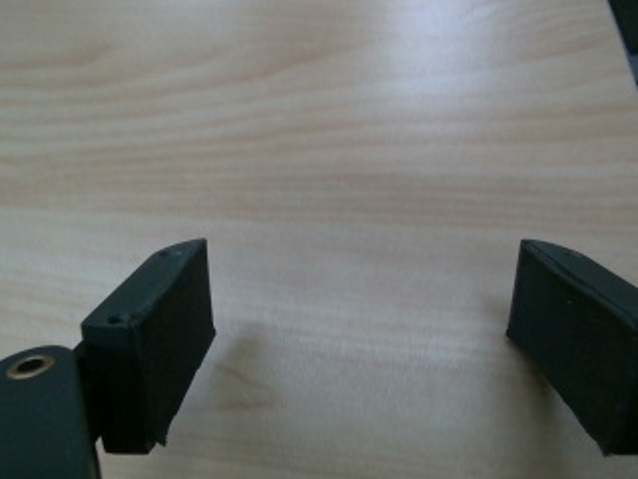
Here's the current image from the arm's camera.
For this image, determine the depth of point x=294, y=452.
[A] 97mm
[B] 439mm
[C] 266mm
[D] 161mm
[A] 97mm
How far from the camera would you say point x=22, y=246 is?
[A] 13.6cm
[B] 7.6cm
[A] 13.6cm
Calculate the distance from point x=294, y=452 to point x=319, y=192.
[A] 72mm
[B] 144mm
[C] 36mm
[A] 72mm
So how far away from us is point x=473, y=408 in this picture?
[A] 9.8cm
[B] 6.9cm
[A] 9.8cm
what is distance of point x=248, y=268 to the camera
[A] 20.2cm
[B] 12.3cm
[B] 12.3cm
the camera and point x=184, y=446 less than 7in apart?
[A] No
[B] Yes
[B] Yes
